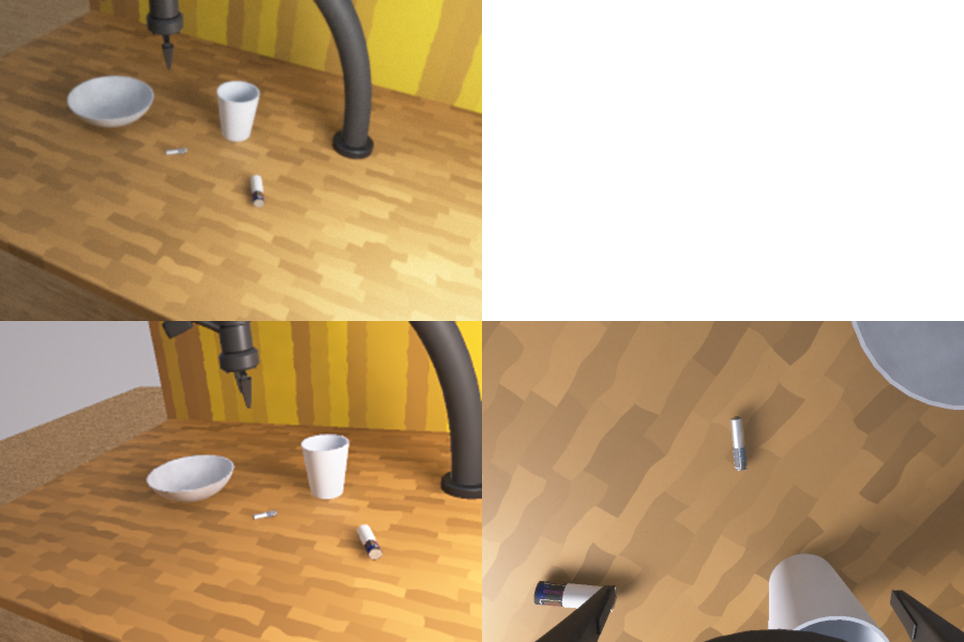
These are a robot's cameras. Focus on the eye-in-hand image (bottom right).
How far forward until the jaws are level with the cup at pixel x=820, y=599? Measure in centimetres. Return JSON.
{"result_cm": 15.2}

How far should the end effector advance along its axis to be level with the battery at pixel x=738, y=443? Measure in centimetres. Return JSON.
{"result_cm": 22.1}

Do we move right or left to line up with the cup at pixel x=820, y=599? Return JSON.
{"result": "right"}

